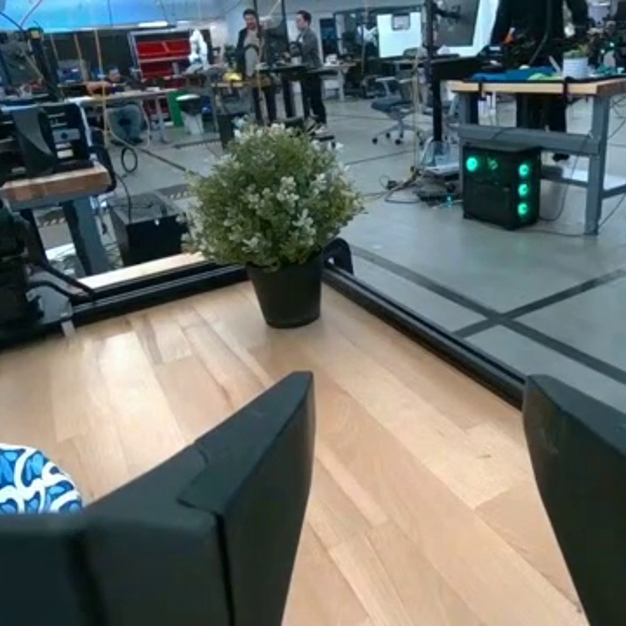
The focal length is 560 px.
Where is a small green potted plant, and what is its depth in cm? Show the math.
Pixel: (277, 197)
Opposite edges: (240, 263), (340, 166)
Size in pixels = √((340 - 240)² + (263 - 166)²) = 139 px
Actual size ≈ 14.4 cm
Distance = focal length × actual size / size in pixels = 560 × 14.4 / 139 = 58.0 cm
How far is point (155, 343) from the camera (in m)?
0.63
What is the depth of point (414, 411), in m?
0.47
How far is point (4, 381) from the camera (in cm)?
58.0
